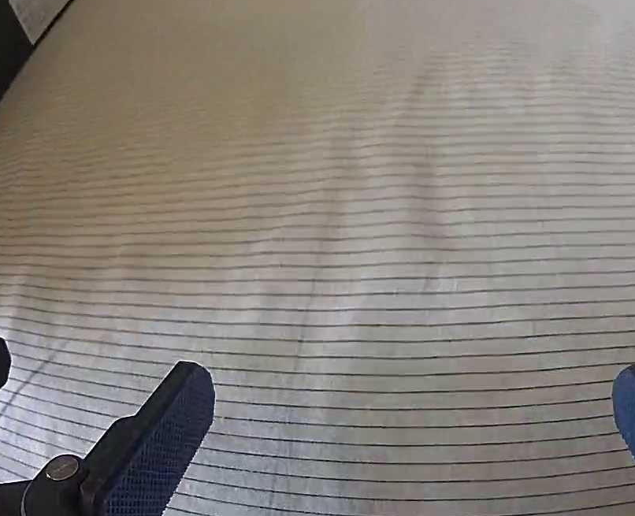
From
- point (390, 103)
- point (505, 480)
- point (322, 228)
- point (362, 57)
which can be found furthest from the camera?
point (362, 57)

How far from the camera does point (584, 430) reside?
0.106 m

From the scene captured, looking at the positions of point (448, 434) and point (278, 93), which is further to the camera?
point (278, 93)

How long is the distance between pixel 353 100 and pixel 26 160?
0.588ft

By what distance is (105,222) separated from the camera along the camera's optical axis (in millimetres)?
185

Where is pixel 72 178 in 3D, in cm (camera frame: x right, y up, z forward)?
(-11.7, 3.4, 20.7)

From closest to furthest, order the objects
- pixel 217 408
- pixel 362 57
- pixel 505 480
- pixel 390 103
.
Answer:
pixel 505 480, pixel 217 408, pixel 390 103, pixel 362 57

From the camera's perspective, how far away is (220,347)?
0.476 ft

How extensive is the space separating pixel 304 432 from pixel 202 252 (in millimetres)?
72

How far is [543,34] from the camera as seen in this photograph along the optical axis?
18.9 cm

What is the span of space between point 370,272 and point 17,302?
0.484ft

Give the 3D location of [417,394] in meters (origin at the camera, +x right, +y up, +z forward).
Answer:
(0.026, -0.037, 0.124)

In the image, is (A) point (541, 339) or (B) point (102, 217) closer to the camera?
(A) point (541, 339)

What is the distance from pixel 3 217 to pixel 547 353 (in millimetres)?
243

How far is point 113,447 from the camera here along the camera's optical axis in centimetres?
8.0

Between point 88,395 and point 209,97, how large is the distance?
0.454 feet

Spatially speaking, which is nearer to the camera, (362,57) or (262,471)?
(262,471)

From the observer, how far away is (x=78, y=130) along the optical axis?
0.748ft

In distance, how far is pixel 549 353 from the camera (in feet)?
0.392

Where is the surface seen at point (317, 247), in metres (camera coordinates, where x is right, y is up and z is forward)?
(0.000, 0.003, 0.156)

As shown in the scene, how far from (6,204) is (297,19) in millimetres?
181

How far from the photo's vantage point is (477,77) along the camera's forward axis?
182 millimetres

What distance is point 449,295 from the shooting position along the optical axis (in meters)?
0.136
